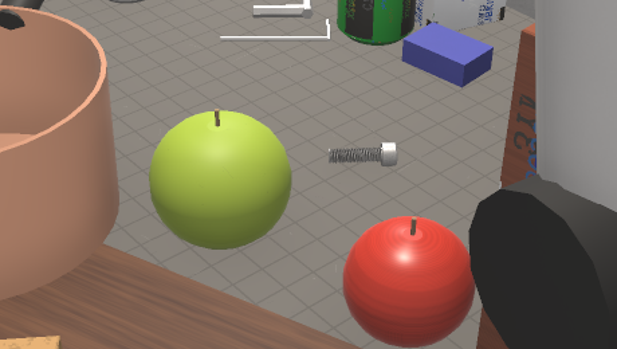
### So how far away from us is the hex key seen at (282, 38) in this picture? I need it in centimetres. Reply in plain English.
Looking through the camera, the hex key seen at (282, 38) is about 80.8 centimeters away.

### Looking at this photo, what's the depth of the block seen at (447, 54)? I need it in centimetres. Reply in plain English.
Relative to the camera, the block seen at (447, 54) sits at a depth of 75.7 centimeters.

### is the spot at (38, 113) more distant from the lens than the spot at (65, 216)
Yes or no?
yes

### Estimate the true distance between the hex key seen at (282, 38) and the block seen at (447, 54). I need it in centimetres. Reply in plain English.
The estimated distance from the block seen at (447, 54) to the hex key seen at (282, 38) is 13.2 centimeters.

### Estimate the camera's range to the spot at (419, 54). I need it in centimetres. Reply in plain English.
The distance between the lens and the spot at (419, 54) is 77.1 centimeters.

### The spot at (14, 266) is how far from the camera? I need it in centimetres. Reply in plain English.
The spot at (14, 266) lies at roughly 56.5 centimeters from the camera.

